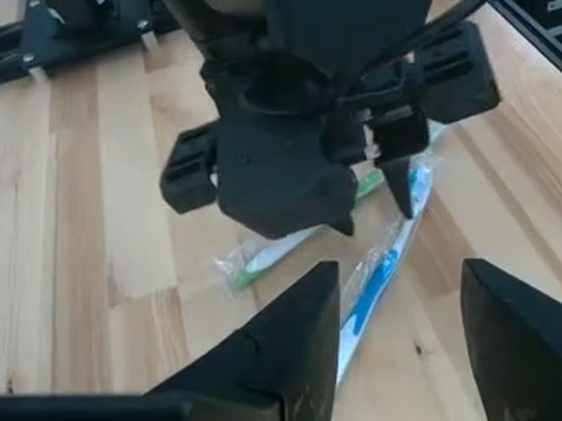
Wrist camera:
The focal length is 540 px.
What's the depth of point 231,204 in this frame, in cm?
21.6 centimetres
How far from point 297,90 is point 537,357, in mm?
167 millimetres
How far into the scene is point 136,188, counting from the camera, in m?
0.415 metres
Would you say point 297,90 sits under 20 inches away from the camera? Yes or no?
Yes
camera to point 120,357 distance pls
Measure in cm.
33.0 centimetres
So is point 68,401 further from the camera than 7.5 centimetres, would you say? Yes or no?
No
